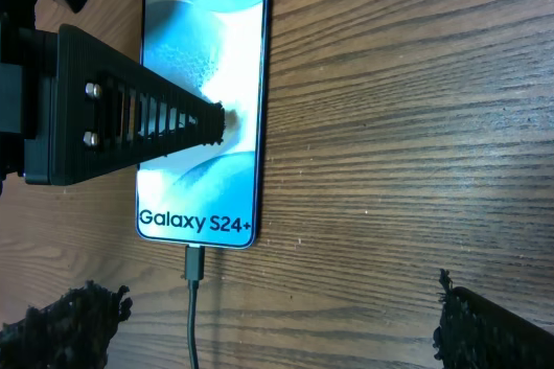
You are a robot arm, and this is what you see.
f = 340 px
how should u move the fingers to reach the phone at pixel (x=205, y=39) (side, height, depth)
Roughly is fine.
5 cm left, then 6 cm up, then 16 cm forward
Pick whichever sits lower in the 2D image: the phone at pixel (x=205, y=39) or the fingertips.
the fingertips
